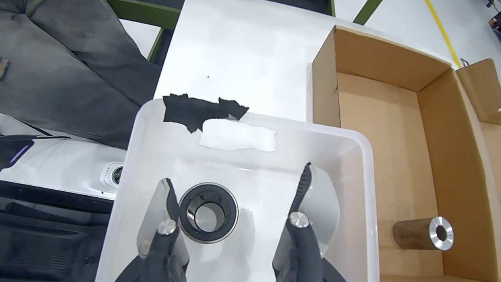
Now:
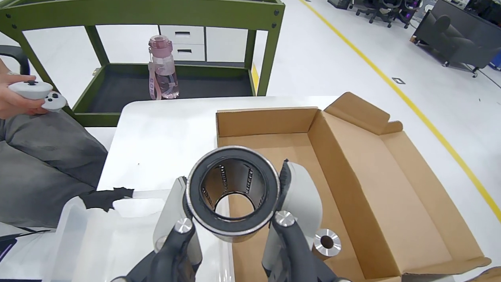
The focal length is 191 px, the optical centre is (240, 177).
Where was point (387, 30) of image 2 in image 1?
[469, 1]
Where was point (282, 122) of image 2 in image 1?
[400, 69]
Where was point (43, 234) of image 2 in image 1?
[64, 141]
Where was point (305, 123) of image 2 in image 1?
[424, 79]
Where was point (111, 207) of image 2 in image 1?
[200, 127]
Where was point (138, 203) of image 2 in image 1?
[230, 130]
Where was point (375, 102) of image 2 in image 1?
hidden
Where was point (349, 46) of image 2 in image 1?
[426, 4]
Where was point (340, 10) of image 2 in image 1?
out of view
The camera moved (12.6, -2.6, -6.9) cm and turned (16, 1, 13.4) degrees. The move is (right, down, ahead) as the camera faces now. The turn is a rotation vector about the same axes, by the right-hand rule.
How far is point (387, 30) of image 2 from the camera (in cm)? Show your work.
Same point in image 1: (469, 1)
Lens distortion: too large to triangulate
Estimated depth ≈ 267.3 cm
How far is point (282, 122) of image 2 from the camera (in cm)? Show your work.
Same point in image 1: (400, 69)
Lens distortion: too large to triangulate
Estimated depth ≈ 39.9 cm
